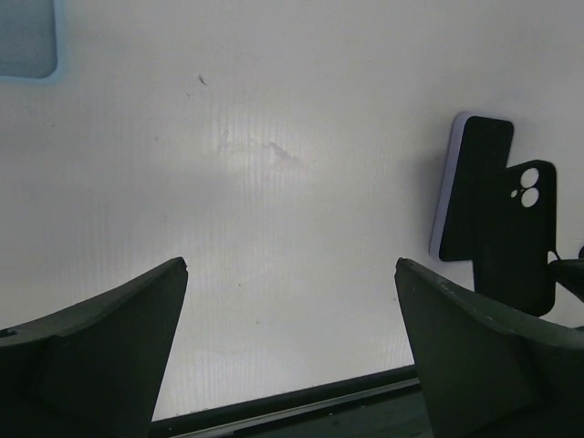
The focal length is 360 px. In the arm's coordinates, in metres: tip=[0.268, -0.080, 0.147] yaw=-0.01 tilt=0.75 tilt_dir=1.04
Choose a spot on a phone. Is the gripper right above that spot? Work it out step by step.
Phone: pixel (479, 148)
Going straight down, the gripper lands at: (218, 207)
Gap right in the image ~ 0.251 m
Gap up in the image ~ 0.039 m
Image right, in the arm's axes = (cos(yaw), sin(yaw)) = (cos(-0.01), sin(-0.01)) = (1.000, -0.010)
Image up, in the arm's axes = (-sin(yaw), cos(yaw)) = (0.010, 1.000)
Move = gap right * image right + gap up * image up = 0.251 * (1.000, -0.010) + 0.039 * (0.010, 1.000) = (0.251, 0.036) m
Target = tip + move = (0.268, -0.080) + (0.251, 0.036) = (0.519, -0.044) m
Length of the move = sqrt(0.251**2 + 0.036**2) = 0.254 m
Lined up (within 0.02 m)? 0.254 >= 0.02, so no
